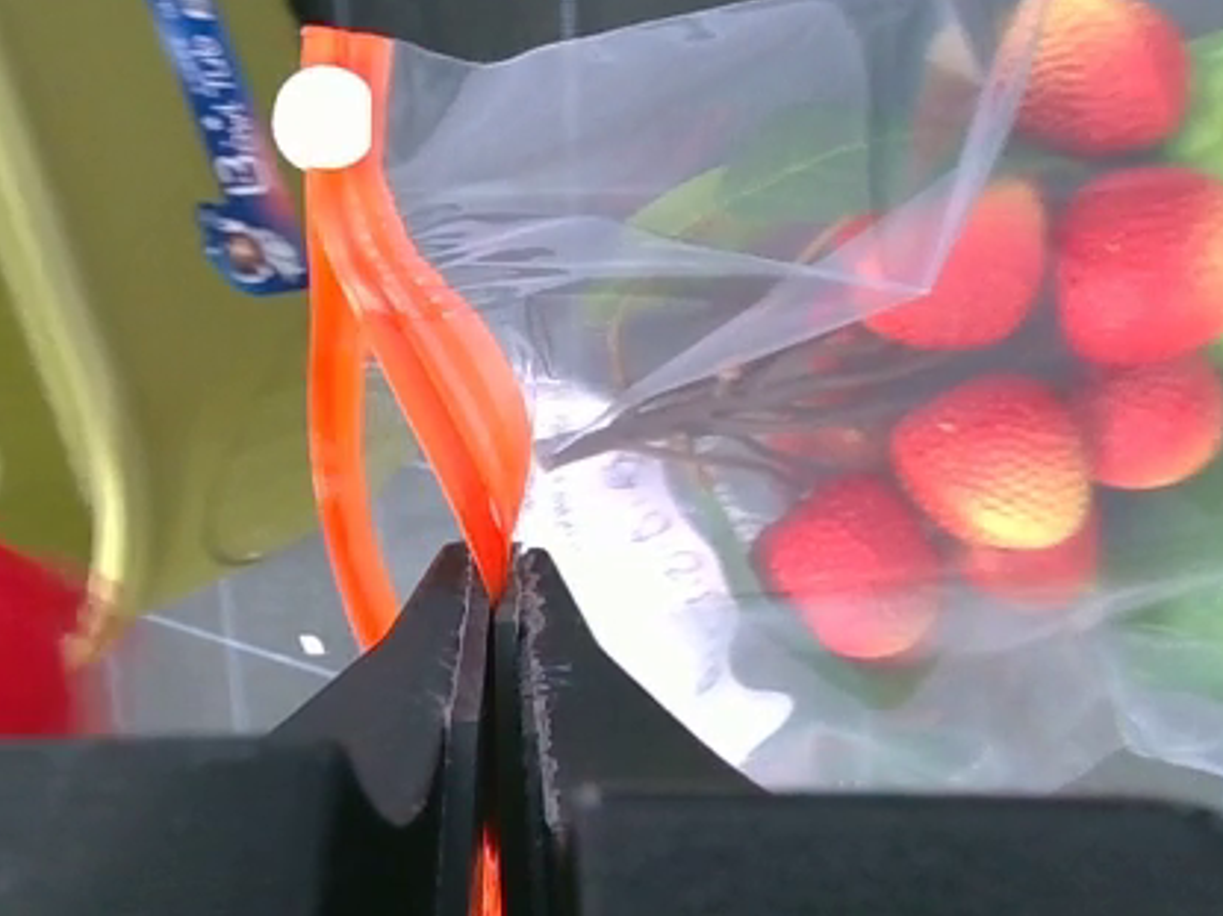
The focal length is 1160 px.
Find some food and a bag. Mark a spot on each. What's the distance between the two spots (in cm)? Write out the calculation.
Food: at (1156, 242), depth ≈ 26.4 cm
Bag: at (947, 360), depth ≈ 29.4 cm
Gap across the image ≈ 4.6 cm
Depth gap = 29.4 - 26.4 = 3.0 cm
Distance = √(gap across the image² + depth gap²) = √(4.6² + 3.0²) = 5.5 cm
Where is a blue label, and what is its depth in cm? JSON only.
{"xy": [254, 234], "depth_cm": 37.0}
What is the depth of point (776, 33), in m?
0.340
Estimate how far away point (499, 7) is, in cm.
39.8
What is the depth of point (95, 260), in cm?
31.2
